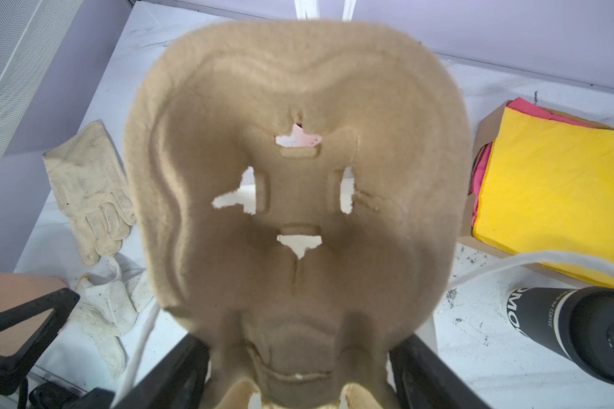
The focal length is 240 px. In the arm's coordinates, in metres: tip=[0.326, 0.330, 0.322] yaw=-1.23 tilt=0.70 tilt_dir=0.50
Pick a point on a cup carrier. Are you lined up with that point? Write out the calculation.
Cup carrier: pixel (292, 108)
Going straight down, the gripper lands at: (319, 278)
Offset right in the image ≈ 0.005 m (measured parallel to the ground, though from here the point appears left of the landing spot)
Offset up in the image ≈ 0.066 m
Image right, in the arm's axes = (cos(yaw), sin(yaw)) = (cos(-1.23), sin(-1.23)) = (0.334, -0.942)
Image up, in the arm's axes = (-sin(yaw), cos(yaw)) = (0.942, 0.334)
Move = offset right × image right + offset up × image up = 0.005 × (0.334, -0.942) + 0.066 × (0.942, 0.334) = (0.064, 0.017) m
Goal = tip + move = (0.326, 0.330) + (0.064, 0.017) = (0.390, 0.347) m
Distance to move = √(0.064² + 0.017²) = 0.066 m
Lined up (within 0.02 m)? 0.066 ≥ 0.02, so no
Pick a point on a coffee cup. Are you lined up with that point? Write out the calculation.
Coffee cup: pixel (564, 323)
Going straight down, the gripper lands at: (319, 278)
Offset right in the image ≈ 0.264 m
Offset up in the image ≈ -0.035 m
Image right, in the arm's axes = (cos(yaw), sin(yaw)) = (cos(-1.23), sin(-1.23)) = (0.334, -0.942)
Image up, in the arm's axes = (-sin(yaw), cos(yaw)) = (0.942, 0.334)
Move = offset right × image right + offset up × image up = 0.264 × (0.334, -0.942) + (-0.035) × (0.942, 0.334) = (0.055, -0.260) m
Goal = tip + move = (0.326, 0.330) + (0.055, -0.260) = (0.381, 0.070) m
Distance to move = √(0.055² + (-0.260)²) = 0.266 m
Lined up (within 0.02 m)? 0.266 ≥ 0.02, so no
